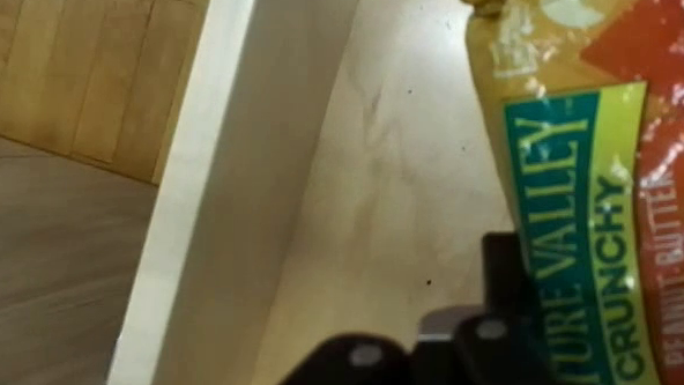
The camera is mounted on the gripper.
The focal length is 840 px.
Tell me by how much point (275, 348) is farther from the camera than the orange-wrapped granola bar near (607, 192). -> 192 mm.
what depth is the pulled-out drawer near (254, 112) at -> 256 mm, roughly.
What is the distance between the orange-wrapped granola bar near (607, 192) and the pulled-out drawer near (254, 112), measured point to point? -> It's about 138 mm.
Depth of point (103, 81) from the viewer? -> Around 1131 mm.
Let me know the depth of point (237, 86). -> Maybe 239 mm.
Point (103, 81) is how far from point (275, 348)? -> I get 868 mm.
checking depth order, point (333, 156) or point (575, 333) nearer the camera? -> Point (575, 333) is nearer the lens.
From where the camera stands, is point (192, 354) or point (637, 224) closer? -> I'd say point (637, 224).
